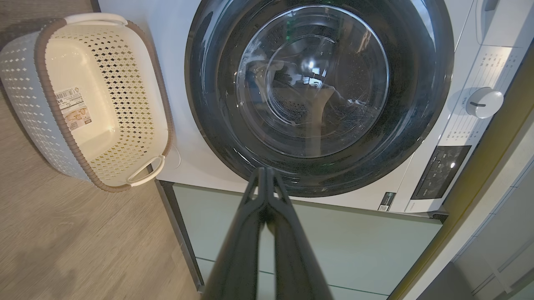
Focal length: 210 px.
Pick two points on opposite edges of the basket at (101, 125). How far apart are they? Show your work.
Actual span: about 28.4 cm
Edges: (59, 18), (126, 189)
Apparent span = sqrt((126 - 59)^2 + (189 - 18)^2) = 184 px
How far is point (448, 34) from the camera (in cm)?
28.9
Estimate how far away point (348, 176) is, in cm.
44.5
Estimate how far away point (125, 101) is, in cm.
48.0
